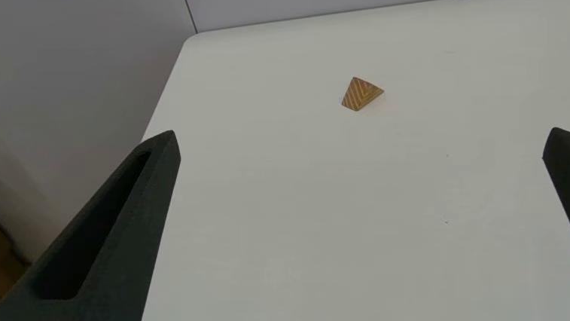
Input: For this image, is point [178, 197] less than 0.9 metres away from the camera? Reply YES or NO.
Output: YES
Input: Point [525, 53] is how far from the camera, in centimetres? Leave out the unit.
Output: 55.7
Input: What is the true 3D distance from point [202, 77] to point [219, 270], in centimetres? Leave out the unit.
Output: 32.2
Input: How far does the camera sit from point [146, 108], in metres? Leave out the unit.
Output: 0.886
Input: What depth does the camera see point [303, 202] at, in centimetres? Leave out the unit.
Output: 44.8
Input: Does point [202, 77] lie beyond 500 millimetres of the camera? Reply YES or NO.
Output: YES
